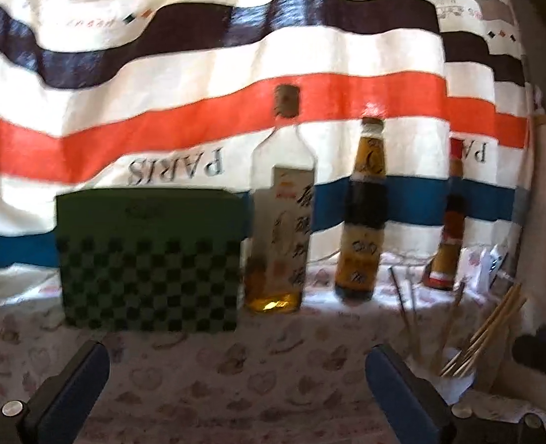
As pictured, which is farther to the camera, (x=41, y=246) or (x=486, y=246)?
(x=486, y=246)

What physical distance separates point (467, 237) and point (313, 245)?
0.948 ft

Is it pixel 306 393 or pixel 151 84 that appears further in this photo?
pixel 306 393

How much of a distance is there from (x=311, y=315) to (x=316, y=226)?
117 millimetres

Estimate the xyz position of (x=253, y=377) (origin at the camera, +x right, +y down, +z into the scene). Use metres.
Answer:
(-0.019, 0.177, 0.315)

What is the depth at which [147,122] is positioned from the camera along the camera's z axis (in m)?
0.319

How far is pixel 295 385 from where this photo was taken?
0.335 m

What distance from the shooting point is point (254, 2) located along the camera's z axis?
0.332 meters

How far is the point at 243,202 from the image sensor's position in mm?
268

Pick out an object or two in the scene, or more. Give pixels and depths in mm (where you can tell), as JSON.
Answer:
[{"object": "green checkered box", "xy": [150, 262], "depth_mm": 251}, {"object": "cup", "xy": [457, 383], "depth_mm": 269}, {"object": "clear oil bottle", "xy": [281, 232]}, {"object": "dark sauce bottle", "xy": [363, 222], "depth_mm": 382}, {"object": "red-capped bottle", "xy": [450, 227], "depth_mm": 443}, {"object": "striped cloth", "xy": [138, 73], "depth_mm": 280}]

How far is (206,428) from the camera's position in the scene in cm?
30.0

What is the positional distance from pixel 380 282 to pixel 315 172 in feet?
0.789

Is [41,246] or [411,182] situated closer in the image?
[41,246]

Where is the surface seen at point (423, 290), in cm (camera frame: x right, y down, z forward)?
(24.9, 10.4, 44.6)

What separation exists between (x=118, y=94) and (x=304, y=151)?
0.215 metres

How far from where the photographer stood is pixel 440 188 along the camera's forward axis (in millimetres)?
365

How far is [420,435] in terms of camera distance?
61 millimetres

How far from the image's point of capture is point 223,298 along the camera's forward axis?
0.907ft
